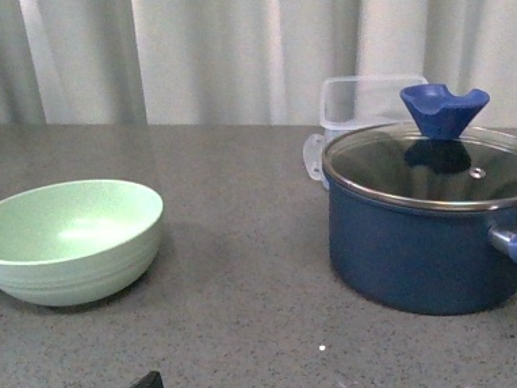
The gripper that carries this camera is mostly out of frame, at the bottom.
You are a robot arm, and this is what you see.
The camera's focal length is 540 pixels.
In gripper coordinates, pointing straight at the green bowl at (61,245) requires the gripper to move down.
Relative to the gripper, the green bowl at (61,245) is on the left.
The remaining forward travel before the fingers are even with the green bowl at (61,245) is 31.3 cm.
